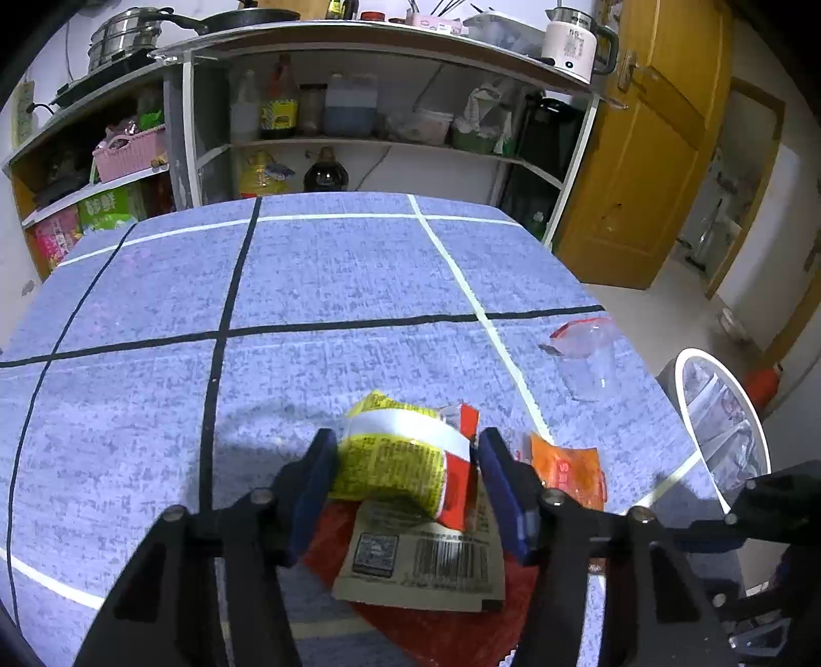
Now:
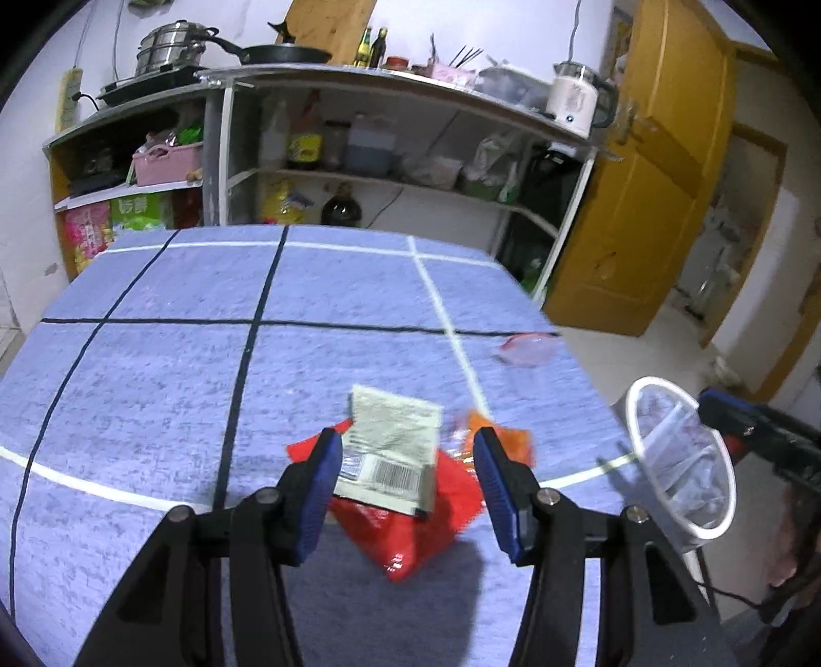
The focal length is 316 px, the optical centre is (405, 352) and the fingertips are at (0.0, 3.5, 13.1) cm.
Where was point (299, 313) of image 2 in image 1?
[279, 313]
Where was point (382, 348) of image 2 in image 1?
[397, 353]
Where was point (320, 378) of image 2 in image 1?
[316, 413]
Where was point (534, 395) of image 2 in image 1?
[593, 396]
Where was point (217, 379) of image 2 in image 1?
[178, 432]
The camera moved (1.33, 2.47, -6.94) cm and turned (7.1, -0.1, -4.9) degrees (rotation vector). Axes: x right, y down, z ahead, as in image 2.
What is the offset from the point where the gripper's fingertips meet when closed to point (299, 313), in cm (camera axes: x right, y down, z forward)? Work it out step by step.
Same point in image 1: (279, 313)
Lens distortion: small
Corrected for the turn = (279, 313) rotated by (-7.1, 0.1, 4.9) degrees = (283, 342)
Disparity in y = 342 - 313 = 29 px
Pixels from centre = 342 - 352 = -10 px
Depth = (focal length * move down - pixels from centre * move ahead) / disparity = (316 * 2.47 - (-10) * (-6.94)) / 29 = (780.52 - 69.4) / 29 = 711.12 / 29 = 24.5 cm
Right of the camera ≈ -8.7 cm
Down from the camera ≈ -3.1 cm
Offset = (right, down, depth) - fingertips = (-8.7, -3.1, 24.5) - (0.0, 3.5, 13.1) = (-8.7, -6.6, 11.4) cm
Would the fingertips close on that exact spot? no
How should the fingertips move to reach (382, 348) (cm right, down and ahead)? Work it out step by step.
Same point in image 1: (397, 353)
Lens distortion: small
Corrected for the turn = (397, 353) rotated by (-7.1, 0.1, 4.9) degrees = (396, 392)
Disparity in y = 392 - 348 = 44 px
Pixels from centre = 392 - 352 = 40 px
Depth = (focal length * move down - pixels from centre * move ahead) / disparity = (316 * 2.47 - 40 * (-6.94)) / 44 = (780.52 - (-277.6)) / 44 = 1058.12 / 44 = 24.0 cm
Right of the camera = (x - centre x) * depth / focal length = (382 - 405) * 24.0 / 316 = -1.7 cm
Down from the camera = (y - centre y) * depth / focal length = (348 - 352) * 24.0 / 316 = -0.3 cm
Offset = (right, down, depth) - fingertips = (-1.7, -0.3, 24.0) - (0.0, 3.5, 13.1) = (-1.7, -3.8, 10.9) cm
Would the fingertips close on that exact spot? no
